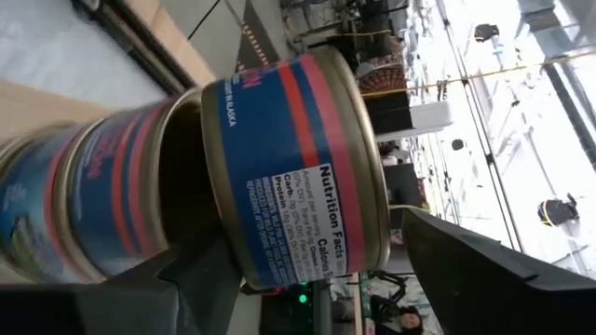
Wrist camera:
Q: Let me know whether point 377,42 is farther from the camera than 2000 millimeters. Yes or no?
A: yes
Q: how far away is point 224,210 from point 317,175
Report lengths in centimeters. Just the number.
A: 2.7
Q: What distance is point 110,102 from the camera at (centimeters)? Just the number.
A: 48.8
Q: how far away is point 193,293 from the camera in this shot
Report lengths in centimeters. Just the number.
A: 6.1
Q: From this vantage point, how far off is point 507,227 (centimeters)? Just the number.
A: 342.1
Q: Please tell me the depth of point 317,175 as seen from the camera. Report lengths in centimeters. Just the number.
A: 8.0
